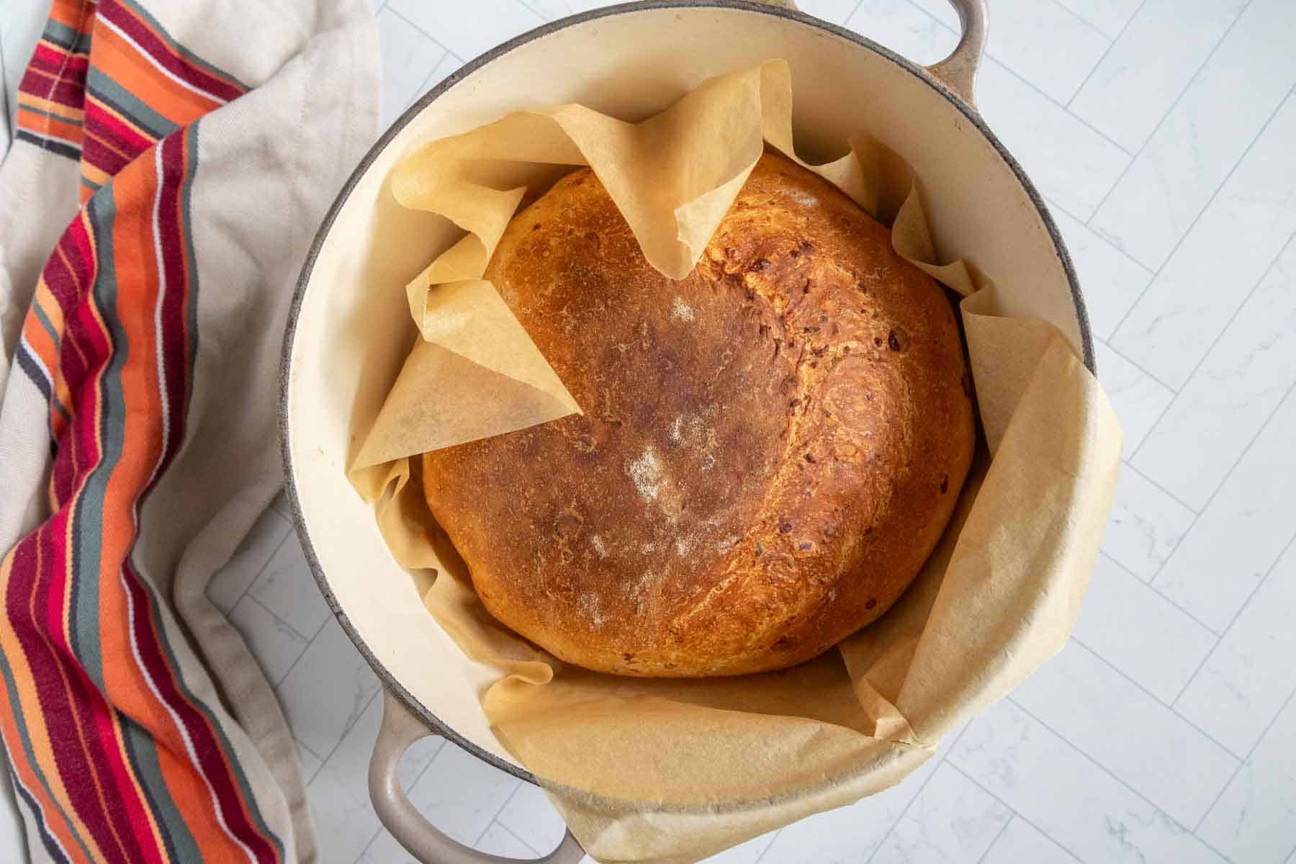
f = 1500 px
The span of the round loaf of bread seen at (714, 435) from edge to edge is 190 millimetres.
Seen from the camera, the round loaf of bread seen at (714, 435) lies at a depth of 513 millimetres.
